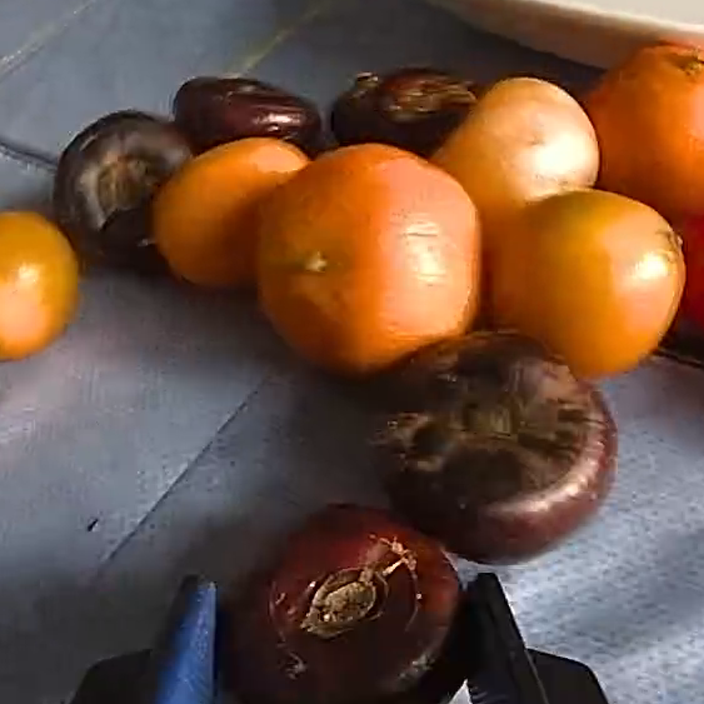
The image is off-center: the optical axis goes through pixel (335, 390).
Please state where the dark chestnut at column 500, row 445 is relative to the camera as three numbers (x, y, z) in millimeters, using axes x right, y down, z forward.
(26, 7, 128)

